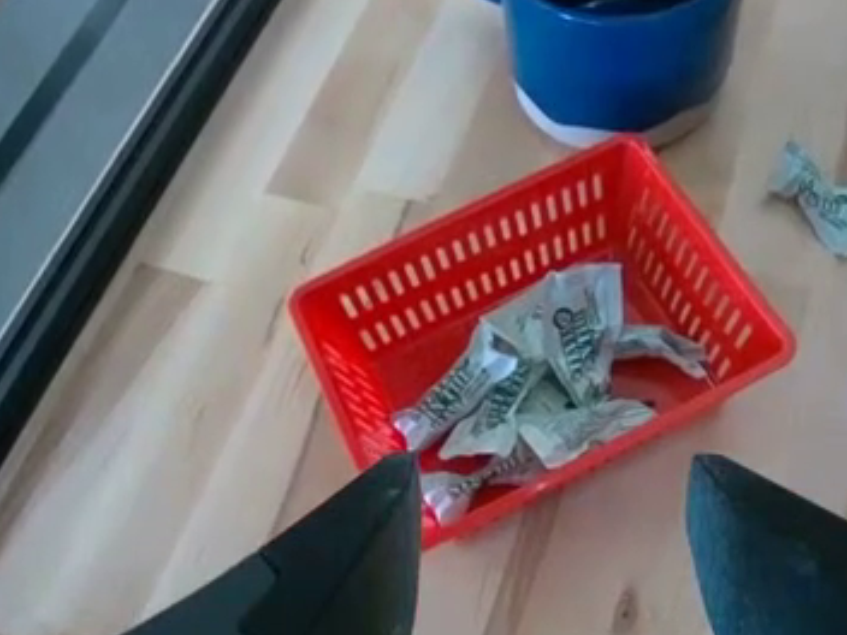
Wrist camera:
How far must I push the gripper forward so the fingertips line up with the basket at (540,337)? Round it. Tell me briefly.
About 0.20 metres, forward only.
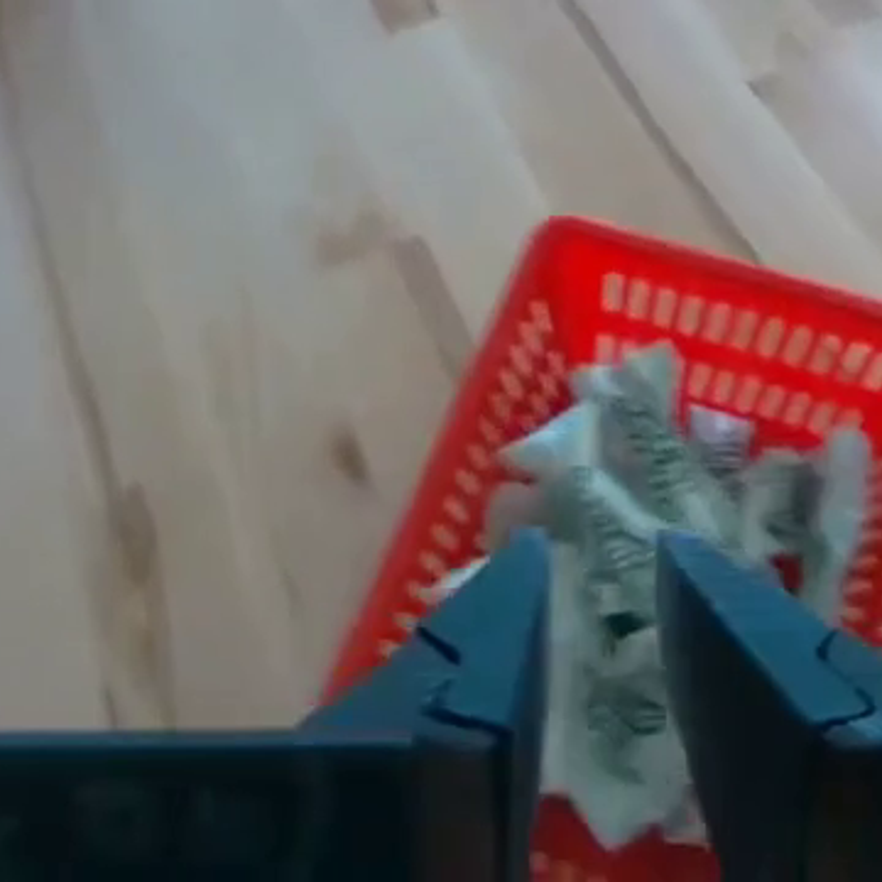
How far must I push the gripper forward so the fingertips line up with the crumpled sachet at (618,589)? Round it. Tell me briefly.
About 0.06 metres, forward only.
